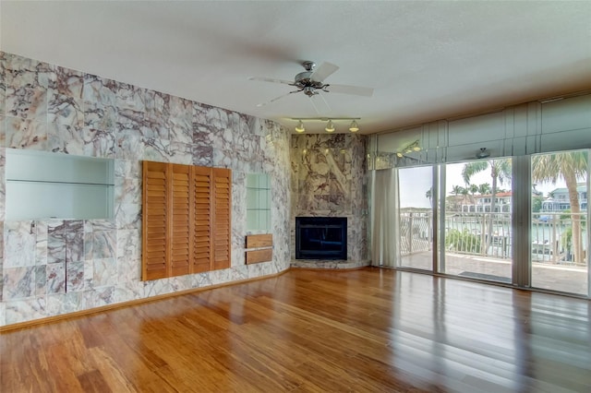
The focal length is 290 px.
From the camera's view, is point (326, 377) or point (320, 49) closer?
point (326, 377)

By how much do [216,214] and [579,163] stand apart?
5447 millimetres

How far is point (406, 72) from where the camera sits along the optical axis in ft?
11.1

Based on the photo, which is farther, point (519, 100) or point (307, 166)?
point (307, 166)

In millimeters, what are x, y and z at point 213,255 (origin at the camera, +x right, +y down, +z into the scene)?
(-1291, 927, 4602)

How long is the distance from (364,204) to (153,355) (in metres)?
4.91

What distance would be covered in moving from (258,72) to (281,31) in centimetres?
89

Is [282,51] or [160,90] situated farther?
[160,90]

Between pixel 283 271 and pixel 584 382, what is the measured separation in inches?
168

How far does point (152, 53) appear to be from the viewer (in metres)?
3.01

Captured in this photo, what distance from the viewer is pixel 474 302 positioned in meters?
3.90

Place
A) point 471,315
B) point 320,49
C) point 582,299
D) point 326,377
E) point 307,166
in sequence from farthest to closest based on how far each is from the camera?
1. point 307,166
2. point 582,299
3. point 471,315
4. point 320,49
5. point 326,377

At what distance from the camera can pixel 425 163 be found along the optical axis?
560 centimetres

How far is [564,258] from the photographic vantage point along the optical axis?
4641 mm

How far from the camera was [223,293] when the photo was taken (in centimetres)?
428

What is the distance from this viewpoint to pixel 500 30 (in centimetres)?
256

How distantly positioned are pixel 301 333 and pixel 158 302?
6.97 feet

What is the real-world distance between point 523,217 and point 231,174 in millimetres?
4666

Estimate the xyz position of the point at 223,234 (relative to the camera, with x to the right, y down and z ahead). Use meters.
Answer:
(-1.16, 0.62, 4.74)

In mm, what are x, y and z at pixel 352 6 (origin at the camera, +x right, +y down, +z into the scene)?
(438, -1465, 2248)

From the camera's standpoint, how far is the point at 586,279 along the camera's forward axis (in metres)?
4.32

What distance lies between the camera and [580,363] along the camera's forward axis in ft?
7.81

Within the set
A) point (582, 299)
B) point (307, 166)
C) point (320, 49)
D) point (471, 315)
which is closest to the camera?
point (320, 49)
